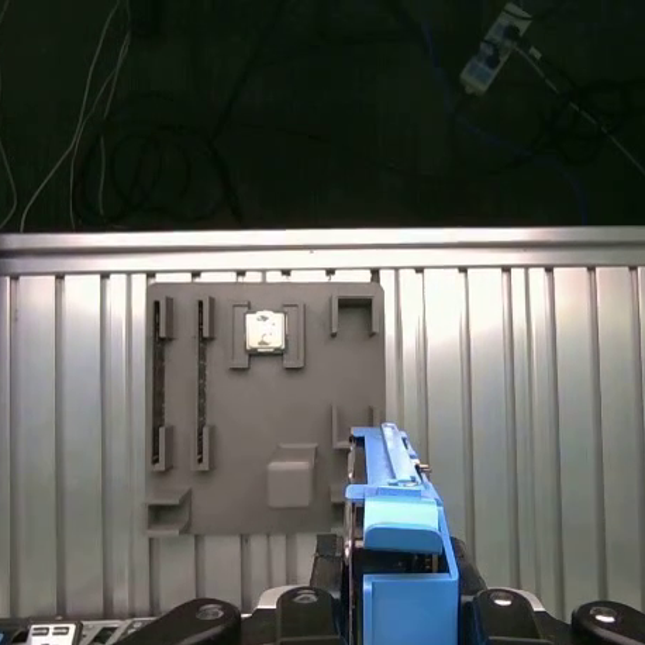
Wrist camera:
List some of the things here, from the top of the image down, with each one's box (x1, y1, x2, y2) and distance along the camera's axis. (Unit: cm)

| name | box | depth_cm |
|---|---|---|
| white power strip | [461, 3, 532, 96] | 138.3 |
| gray control box | [146, 283, 384, 535] | 48.2 |
| small silver square component | [245, 311, 286, 353] | 47.4 |

